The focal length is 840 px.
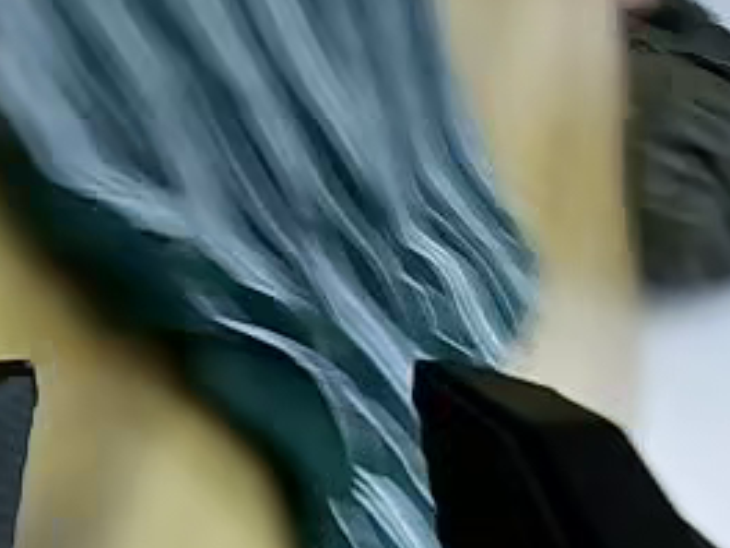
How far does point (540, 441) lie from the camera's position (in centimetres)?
7.4

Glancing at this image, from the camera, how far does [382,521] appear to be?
226 mm

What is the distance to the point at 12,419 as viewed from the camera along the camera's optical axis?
3.66 inches

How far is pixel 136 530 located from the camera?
153mm

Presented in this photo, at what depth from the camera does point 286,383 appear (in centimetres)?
18.6

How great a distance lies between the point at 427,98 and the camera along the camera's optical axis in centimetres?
29.8

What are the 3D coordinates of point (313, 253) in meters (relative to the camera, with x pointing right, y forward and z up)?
(-0.013, 0.208, 0.005)

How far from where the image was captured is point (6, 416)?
90 mm

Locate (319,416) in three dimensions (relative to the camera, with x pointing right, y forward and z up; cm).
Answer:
(-1.1, 19.4, -3.3)

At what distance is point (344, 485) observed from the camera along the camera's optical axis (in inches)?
8.12

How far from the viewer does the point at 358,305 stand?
225mm
